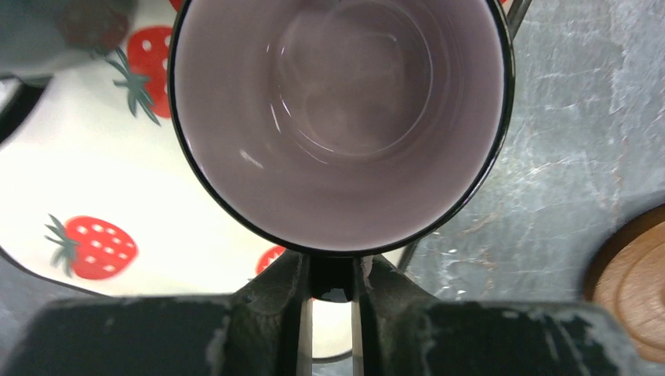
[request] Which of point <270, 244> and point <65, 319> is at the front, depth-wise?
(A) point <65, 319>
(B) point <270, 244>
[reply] A
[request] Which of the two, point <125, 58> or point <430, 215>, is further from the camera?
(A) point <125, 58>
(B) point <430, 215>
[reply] A
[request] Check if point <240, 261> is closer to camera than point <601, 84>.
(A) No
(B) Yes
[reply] A
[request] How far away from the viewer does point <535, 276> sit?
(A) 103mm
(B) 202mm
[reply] B
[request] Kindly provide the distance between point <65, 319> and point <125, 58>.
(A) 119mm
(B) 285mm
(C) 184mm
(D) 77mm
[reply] C
